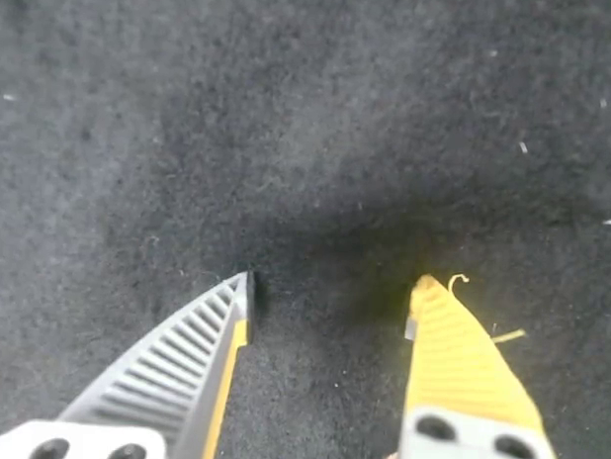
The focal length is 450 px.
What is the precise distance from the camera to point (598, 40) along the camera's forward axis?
115 mm

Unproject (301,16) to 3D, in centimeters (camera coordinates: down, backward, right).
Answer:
(-5.8, -12.2, -0.1)

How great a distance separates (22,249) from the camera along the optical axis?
0.146 metres

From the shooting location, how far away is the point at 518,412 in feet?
0.267

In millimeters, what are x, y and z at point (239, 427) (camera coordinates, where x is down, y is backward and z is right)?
(69, -158, -23)

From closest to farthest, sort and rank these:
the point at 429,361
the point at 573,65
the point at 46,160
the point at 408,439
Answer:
the point at 408,439 → the point at 429,361 → the point at 573,65 → the point at 46,160

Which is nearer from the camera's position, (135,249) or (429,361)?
(429,361)

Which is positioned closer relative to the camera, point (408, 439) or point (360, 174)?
point (408, 439)

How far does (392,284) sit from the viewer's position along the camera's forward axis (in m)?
0.135

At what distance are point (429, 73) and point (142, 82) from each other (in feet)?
0.269

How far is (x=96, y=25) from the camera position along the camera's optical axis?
127mm

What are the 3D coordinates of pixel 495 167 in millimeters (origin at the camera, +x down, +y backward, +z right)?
(-17, -127, 53)

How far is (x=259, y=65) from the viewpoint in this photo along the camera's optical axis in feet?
0.418

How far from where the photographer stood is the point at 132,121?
5.29 inches

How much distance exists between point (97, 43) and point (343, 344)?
4.60 inches

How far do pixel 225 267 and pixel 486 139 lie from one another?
86 millimetres

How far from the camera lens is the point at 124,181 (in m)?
0.140

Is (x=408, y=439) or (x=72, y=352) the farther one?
(x=72, y=352)

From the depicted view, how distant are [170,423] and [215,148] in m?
0.080

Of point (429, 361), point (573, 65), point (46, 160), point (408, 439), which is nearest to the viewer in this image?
point (408, 439)

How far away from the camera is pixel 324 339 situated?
144mm

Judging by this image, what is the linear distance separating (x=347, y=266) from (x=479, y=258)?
38 mm
